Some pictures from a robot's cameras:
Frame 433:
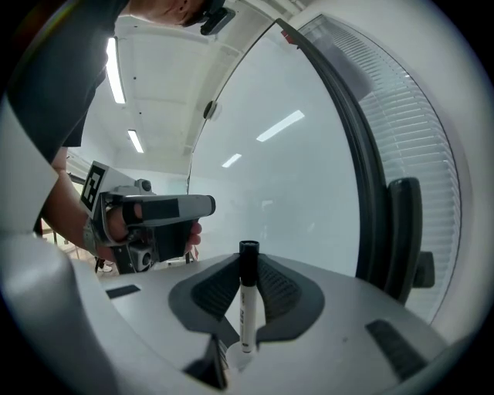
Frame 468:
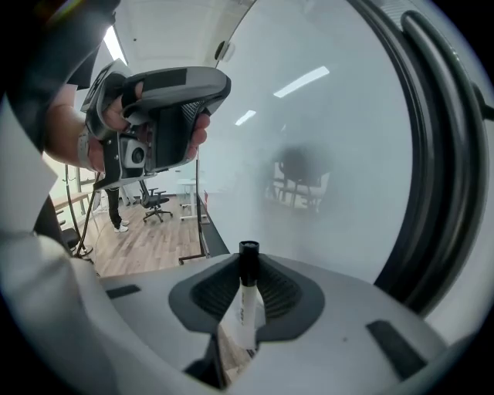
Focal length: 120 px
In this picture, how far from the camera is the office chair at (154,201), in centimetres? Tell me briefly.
Roughly 236.7 centimetres.
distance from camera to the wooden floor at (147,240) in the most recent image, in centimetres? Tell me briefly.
Depth: 159.9 centimetres.
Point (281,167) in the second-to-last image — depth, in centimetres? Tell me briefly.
It's about 14.6 centimetres away.
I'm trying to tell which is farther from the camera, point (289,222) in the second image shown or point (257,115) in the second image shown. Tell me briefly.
Looks like point (257,115) in the second image shown.
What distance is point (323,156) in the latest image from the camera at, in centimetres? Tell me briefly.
8.5 centimetres or so.
